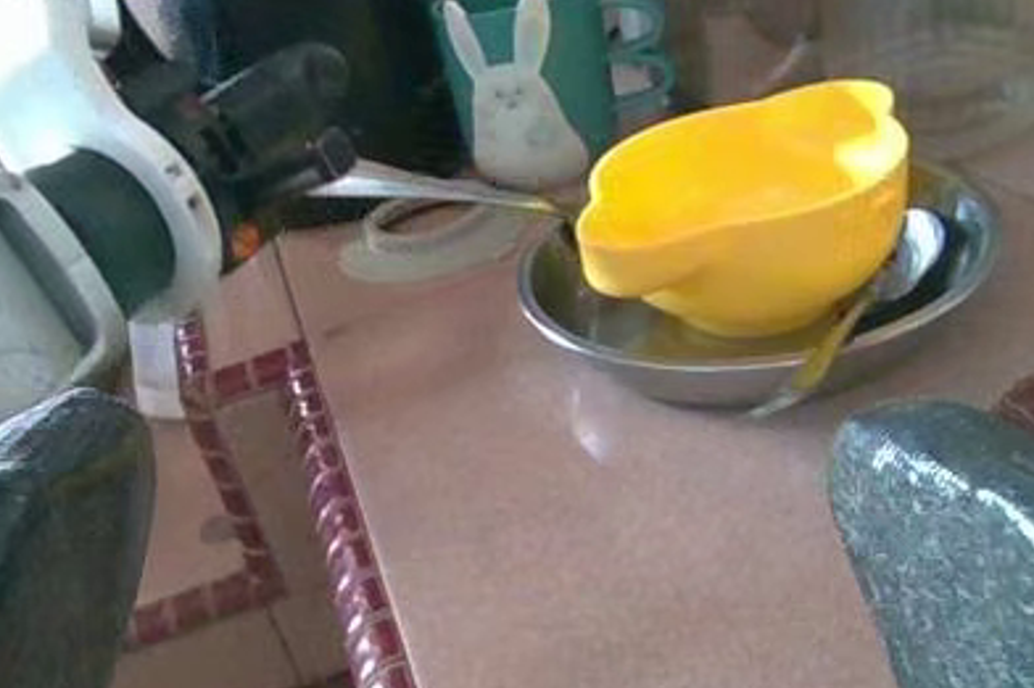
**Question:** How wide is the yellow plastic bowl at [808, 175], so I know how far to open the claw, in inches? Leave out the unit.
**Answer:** 4.1

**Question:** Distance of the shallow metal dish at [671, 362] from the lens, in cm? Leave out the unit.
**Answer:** 33.2

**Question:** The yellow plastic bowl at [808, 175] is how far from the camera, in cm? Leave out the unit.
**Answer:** 37.8

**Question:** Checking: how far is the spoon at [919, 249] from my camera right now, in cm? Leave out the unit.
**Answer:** 35.0

